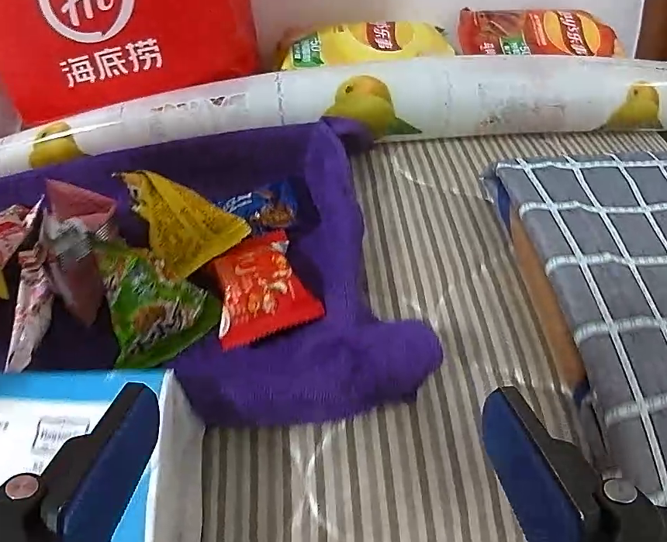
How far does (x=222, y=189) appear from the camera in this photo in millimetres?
336

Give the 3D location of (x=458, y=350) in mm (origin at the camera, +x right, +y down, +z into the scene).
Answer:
(67, 42, 247)

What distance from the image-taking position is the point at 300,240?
0.294m

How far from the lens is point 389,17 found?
1.446 feet

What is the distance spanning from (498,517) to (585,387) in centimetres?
7.7

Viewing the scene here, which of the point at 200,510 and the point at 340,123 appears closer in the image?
the point at 200,510

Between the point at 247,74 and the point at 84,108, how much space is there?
0.490 feet

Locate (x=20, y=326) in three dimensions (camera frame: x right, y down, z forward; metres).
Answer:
(-0.188, 0.035, 0.242)

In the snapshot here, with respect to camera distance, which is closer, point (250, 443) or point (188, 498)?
point (188, 498)

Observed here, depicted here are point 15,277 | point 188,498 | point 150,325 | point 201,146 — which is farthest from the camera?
point 201,146

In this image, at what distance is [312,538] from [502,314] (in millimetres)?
157

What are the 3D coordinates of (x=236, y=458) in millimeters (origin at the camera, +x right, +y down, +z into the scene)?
(-47, 91, 215)

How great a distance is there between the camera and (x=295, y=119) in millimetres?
330

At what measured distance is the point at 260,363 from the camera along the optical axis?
22.2 centimetres

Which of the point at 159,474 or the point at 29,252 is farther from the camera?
the point at 29,252

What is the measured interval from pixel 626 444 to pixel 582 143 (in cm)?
28.5

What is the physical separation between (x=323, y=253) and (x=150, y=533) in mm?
174

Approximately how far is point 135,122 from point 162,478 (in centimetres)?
26.6

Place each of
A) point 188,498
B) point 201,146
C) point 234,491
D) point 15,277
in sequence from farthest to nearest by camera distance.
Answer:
1. point 201,146
2. point 15,277
3. point 234,491
4. point 188,498

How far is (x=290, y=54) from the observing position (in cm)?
38.2

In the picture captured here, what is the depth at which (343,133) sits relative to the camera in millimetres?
320

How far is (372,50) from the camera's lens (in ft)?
1.262

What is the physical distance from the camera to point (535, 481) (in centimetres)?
7.9
